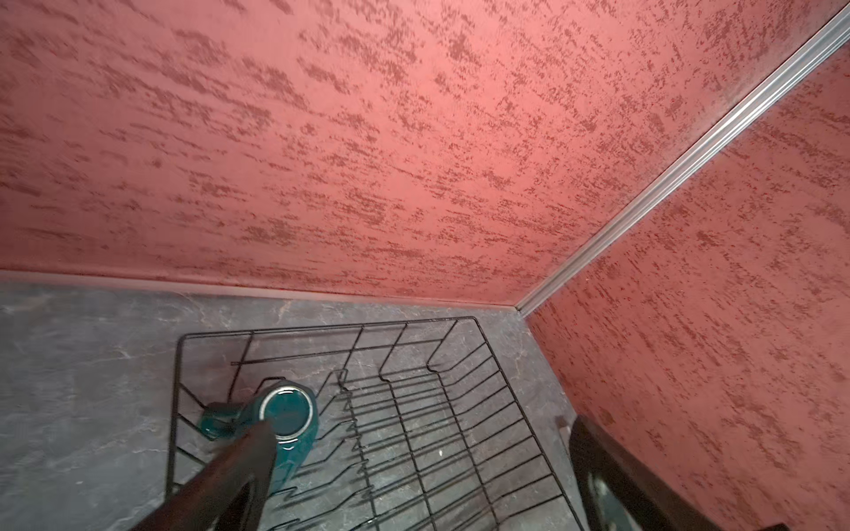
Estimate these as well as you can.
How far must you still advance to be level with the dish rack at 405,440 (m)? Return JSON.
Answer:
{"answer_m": 0.242}
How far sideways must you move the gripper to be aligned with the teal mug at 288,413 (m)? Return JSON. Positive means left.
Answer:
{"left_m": 0.127}
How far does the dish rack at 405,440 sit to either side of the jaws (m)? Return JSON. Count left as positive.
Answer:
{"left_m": 0.027}
